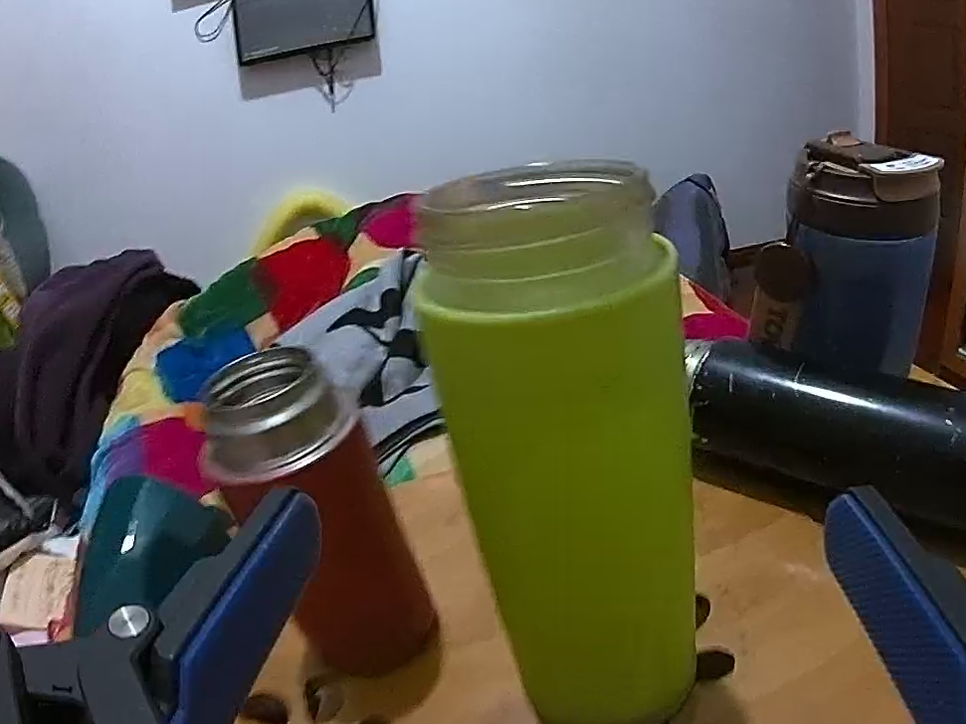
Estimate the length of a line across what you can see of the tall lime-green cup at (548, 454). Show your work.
Actual span ≈ 5.8 cm
Endpoints: (454, 461), (689, 444)
Span in pixels = √((689 - 454)² + (461 - 444)²) = 236 px
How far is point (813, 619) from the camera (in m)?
0.212
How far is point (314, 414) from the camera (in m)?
0.178
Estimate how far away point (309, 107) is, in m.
1.598
